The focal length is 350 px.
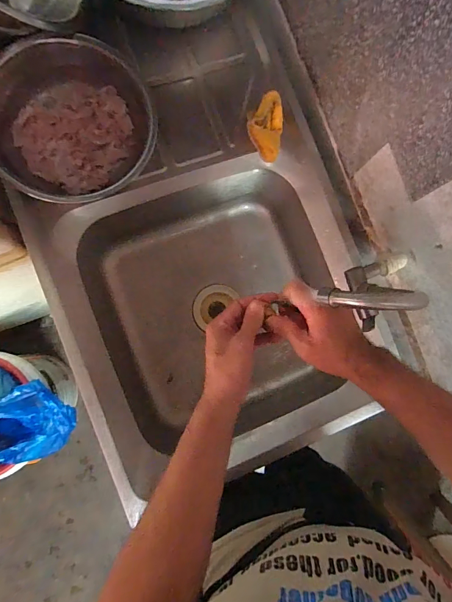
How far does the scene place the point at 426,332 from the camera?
1.849 ft

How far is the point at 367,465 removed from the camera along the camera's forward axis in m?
1.455

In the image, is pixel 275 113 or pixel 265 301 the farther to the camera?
pixel 275 113

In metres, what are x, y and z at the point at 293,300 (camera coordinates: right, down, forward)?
(0.080, -0.001, 0.411)

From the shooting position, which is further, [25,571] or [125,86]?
[25,571]

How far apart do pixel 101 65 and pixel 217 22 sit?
0.795 feet

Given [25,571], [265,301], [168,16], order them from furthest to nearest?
[25,571] > [168,16] > [265,301]

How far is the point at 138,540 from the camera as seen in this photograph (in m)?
0.331

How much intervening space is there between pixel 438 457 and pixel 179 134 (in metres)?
0.589

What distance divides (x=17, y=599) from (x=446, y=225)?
5.940ft

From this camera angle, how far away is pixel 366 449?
1474 millimetres

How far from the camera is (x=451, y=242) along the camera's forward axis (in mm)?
449

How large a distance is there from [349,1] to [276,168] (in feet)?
0.807

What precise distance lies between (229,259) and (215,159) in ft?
0.775

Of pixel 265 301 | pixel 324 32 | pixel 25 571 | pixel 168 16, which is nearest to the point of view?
pixel 265 301

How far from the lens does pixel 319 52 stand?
580mm

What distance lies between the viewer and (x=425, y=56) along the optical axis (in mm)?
394

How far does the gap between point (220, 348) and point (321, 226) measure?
0.345 m

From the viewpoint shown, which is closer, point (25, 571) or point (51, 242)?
point (51, 242)

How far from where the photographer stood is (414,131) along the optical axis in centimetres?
44.2

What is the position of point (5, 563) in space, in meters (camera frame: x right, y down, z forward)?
(-0.806, 0.961, 1.322)

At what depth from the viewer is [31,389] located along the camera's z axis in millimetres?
821

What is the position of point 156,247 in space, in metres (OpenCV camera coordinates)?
(-0.149, -0.116, 0.761)
